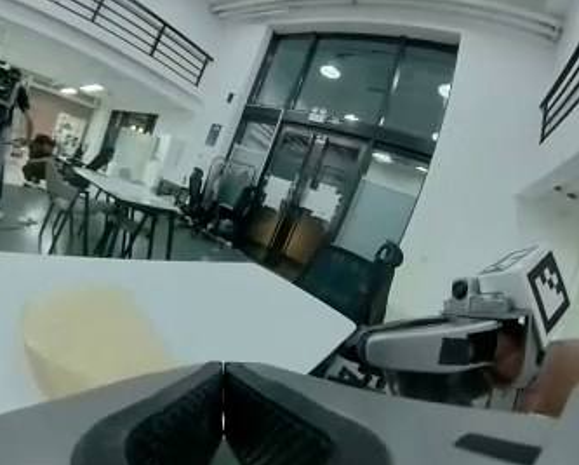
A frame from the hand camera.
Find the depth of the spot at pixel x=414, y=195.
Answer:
~156.3 in
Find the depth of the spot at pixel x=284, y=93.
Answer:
~197.4 in
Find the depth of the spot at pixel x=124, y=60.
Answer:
~139.3 in
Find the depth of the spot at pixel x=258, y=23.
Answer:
~190.3 in
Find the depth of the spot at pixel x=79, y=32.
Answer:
~104.7 in
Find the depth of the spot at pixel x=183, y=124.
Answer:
~215.5 in
